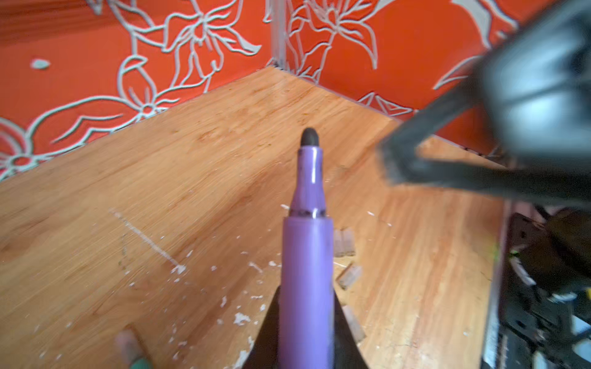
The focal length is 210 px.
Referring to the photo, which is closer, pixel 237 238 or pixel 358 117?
pixel 237 238

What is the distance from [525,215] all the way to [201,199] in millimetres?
559

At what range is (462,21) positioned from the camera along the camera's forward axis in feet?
1.411

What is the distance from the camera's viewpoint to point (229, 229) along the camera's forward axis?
322 mm

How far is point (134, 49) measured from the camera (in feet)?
1.465

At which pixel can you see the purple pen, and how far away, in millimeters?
[307, 255], 53 millimeters

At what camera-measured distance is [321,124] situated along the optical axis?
51.2 centimetres

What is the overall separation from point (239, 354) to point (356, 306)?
242mm

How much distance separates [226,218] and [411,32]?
1.863 feet

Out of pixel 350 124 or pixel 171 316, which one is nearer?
pixel 171 316

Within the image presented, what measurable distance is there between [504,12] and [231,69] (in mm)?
656

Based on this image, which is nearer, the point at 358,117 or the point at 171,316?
the point at 171,316

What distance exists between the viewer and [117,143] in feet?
1.425

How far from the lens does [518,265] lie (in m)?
0.294

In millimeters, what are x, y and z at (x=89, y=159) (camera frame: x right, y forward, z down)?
(-411, 402, -34)

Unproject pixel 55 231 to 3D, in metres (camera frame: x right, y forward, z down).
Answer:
(-0.366, 0.308, 0.075)

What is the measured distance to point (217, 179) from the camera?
386 millimetres

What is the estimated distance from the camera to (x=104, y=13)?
1.278ft
